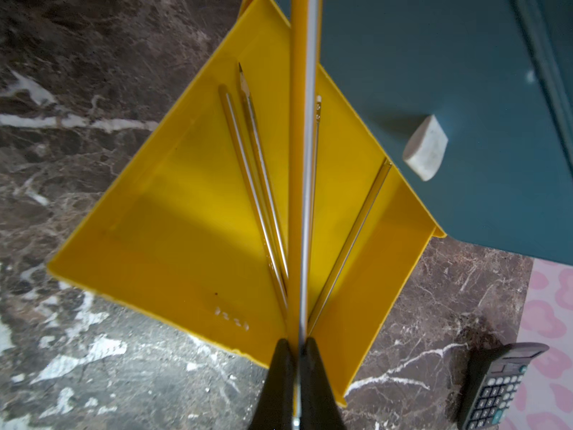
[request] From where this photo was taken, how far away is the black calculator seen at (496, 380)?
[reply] I'd say 325 mm.
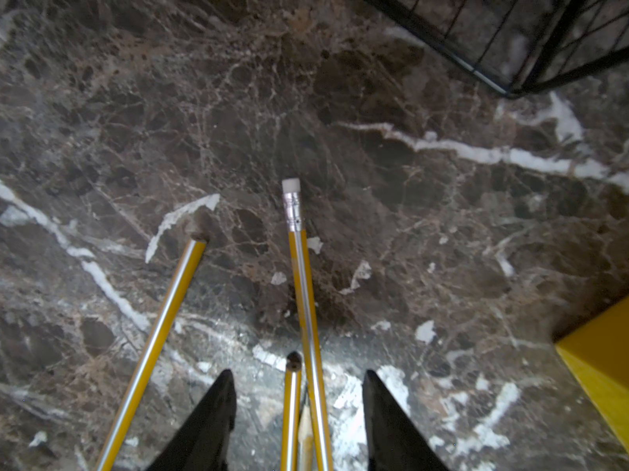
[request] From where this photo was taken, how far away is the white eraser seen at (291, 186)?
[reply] I'd say 106 mm.
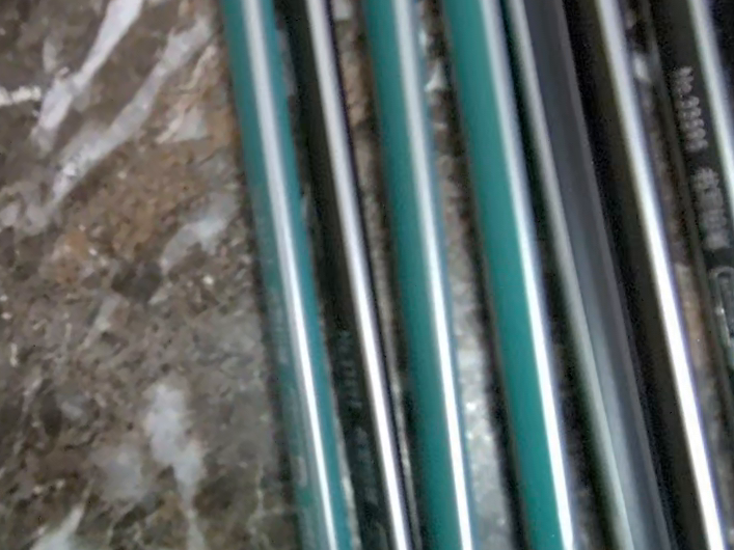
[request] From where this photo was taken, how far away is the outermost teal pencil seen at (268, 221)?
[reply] I'd say 105 mm.
